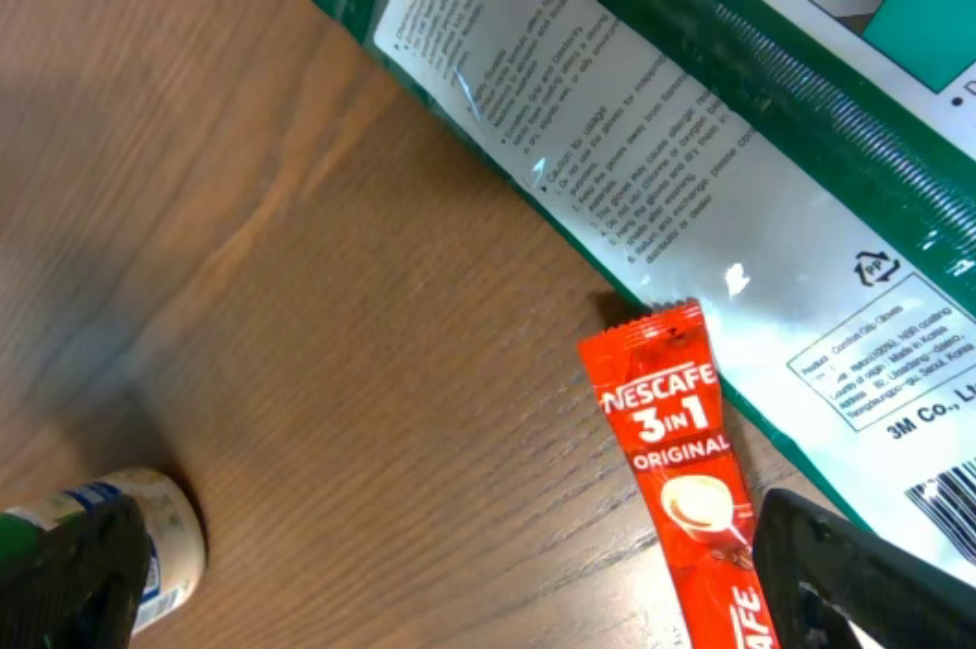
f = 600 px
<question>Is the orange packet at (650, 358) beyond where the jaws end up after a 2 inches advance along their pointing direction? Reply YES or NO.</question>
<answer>YES</answer>
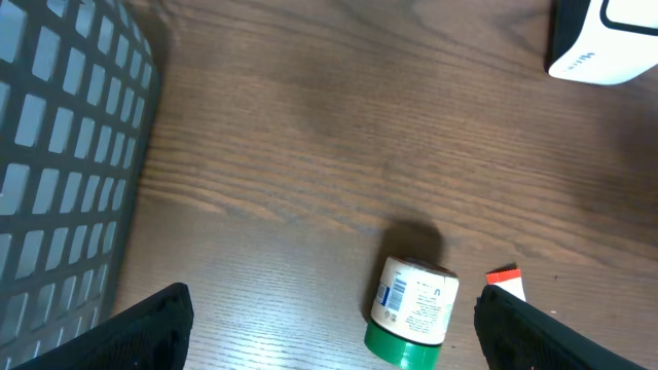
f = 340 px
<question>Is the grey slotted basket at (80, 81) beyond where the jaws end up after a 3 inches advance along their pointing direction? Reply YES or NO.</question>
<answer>YES</answer>
